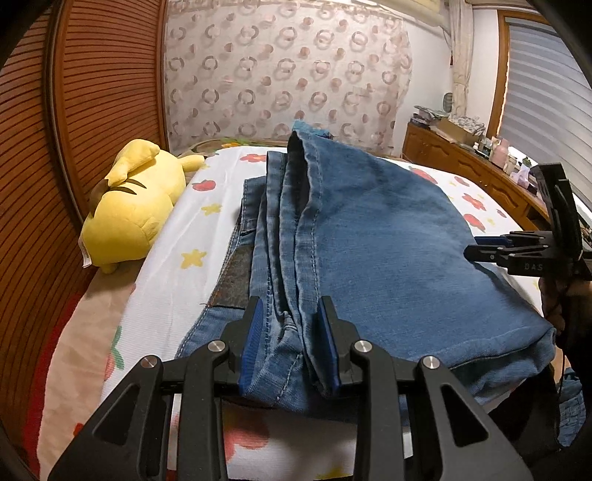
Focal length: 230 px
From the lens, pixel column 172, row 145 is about 174.8 cm away.
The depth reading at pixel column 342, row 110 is 173.5 cm.
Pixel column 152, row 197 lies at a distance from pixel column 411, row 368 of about 51.6 cm.
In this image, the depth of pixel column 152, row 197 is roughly 42.3 cm.
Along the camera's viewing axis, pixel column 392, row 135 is 187.0 cm out.
